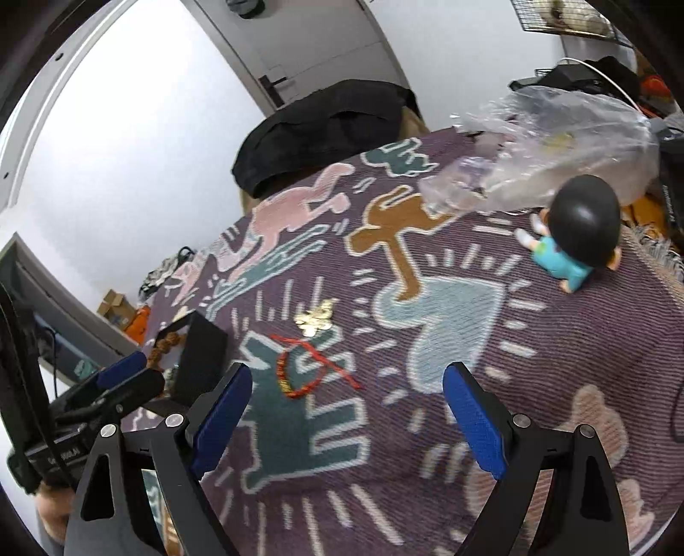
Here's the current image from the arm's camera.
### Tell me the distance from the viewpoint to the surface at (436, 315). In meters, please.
I'd say 0.204 m.

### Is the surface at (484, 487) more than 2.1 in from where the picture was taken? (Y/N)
Y.

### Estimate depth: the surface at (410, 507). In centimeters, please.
12.2 cm from the camera.

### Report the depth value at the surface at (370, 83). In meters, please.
About 0.495 m.

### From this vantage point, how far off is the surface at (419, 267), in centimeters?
The surface at (419, 267) sits about 24.3 cm away.

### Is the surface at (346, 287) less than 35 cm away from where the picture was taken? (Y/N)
Y.

